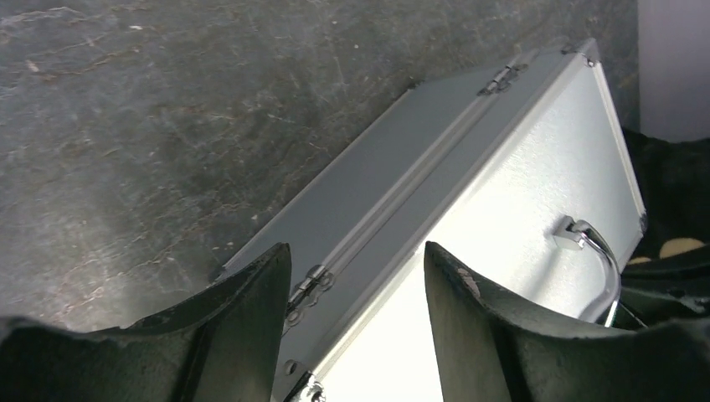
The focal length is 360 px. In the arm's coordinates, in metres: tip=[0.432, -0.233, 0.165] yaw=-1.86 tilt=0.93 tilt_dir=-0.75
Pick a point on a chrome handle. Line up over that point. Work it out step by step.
Chrome handle: pixel (575, 234)
Spot straight below the gripper: (257, 212)
Offset right in the image ≈ 0.131 m
Offset up in the image ≈ -0.006 m
Image right, in the arm's axes = (cos(yaw), sin(yaw)) = (cos(-1.86), sin(-1.86)) = (-0.285, -0.958)
Image up, in the arm's axes = (-sin(yaw), cos(yaw)) = (0.958, -0.285)
Move = offset right · image right + offset up · image up = 0.131 · (-0.285, -0.958) + (-0.006) · (0.958, -0.285) = (-0.043, -0.124) m
Target = tip + move = (0.432, -0.233) + (-0.043, -0.124) = (0.389, -0.357) m
Length of the move = √((-0.043)² + (-0.124)²) = 0.131 m
Lined up before moving (within 0.02 m)? 0.131 ≥ 0.02, so no
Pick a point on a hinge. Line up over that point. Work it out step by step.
Hinge: pixel (316, 284)
Spot straight below the gripper: (257, 212)
Offset right in the image ≈ -0.009 m, ignoring height (the point only appears right of the landing spot because of the viewpoint)
Offset up in the image ≈ -0.020 m
Image right, in the arm's axes = (cos(yaw), sin(yaw)) = (cos(-1.86), sin(-1.86)) = (-0.285, -0.958)
Image up, in the arm's axes = (-sin(yaw), cos(yaw)) = (0.958, -0.285)
Move = offset right · image right + offset up · image up = -0.009 · (-0.285, -0.958) + (-0.020) · (0.958, -0.285) = (-0.017, 0.014) m
Target = tip + move = (0.432, -0.233) + (-0.017, 0.014) = (0.415, -0.219) m
Length of the move = √((-0.017)² + 0.014²) = 0.022 m
Lined up before moving (within 0.02 m)? 0.022 ≥ 0.02, so no
